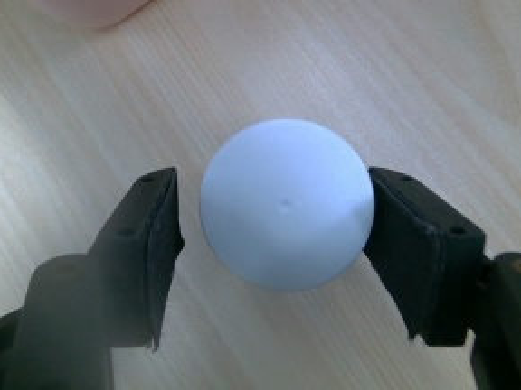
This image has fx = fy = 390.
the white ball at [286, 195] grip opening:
4 centimeters.
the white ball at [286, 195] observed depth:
8 centimeters.
